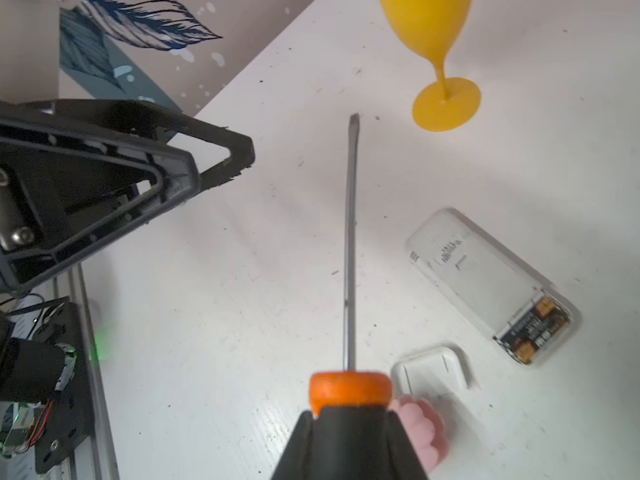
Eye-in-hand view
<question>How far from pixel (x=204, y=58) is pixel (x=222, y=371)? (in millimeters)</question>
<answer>My estimate is 530 millimeters.</answer>
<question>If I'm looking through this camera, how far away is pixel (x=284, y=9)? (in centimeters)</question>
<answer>64.3 centimeters, roughly.</answer>
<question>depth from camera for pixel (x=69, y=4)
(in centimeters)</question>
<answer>Around 17.3 centimeters.</answer>
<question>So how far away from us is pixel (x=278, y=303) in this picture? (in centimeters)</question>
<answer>It's 34.5 centimeters away.</answer>
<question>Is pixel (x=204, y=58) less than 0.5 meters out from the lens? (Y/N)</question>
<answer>N</answer>
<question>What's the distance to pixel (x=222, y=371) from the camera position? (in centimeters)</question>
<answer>About 33.9 centimeters.</answer>
